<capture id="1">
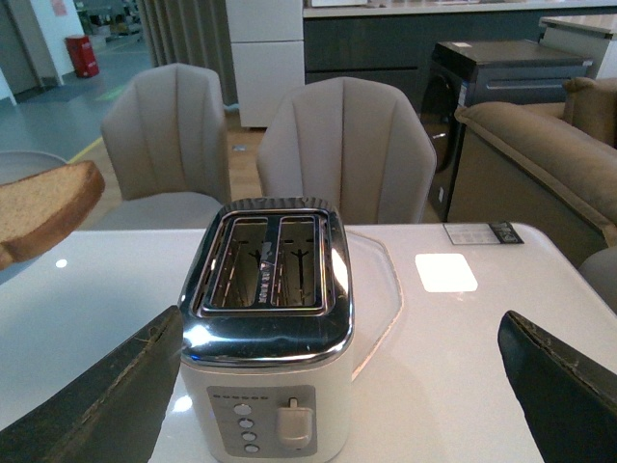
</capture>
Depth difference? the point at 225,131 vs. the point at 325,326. 3.5 feet
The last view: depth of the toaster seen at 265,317 1.0 feet
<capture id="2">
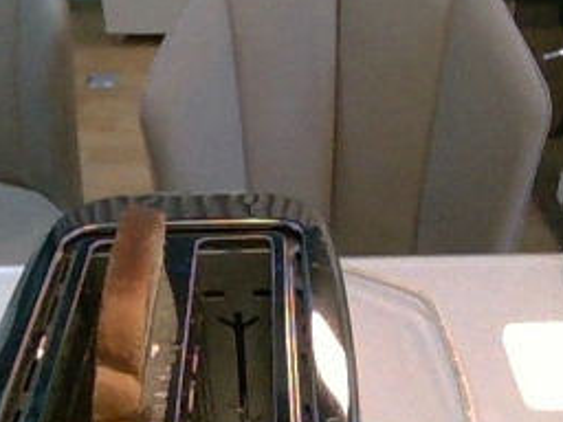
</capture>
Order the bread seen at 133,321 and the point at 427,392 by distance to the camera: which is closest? the bread seen at 133,321
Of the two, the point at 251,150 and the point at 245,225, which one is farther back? the point at 251,150
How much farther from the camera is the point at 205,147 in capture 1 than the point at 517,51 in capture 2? 1.1 feet
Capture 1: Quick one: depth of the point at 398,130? 3.5 feet
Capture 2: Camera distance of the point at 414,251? 4.0 feet
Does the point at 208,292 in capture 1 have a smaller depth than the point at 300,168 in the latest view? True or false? true
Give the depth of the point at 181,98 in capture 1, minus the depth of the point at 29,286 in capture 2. 3.1 feet
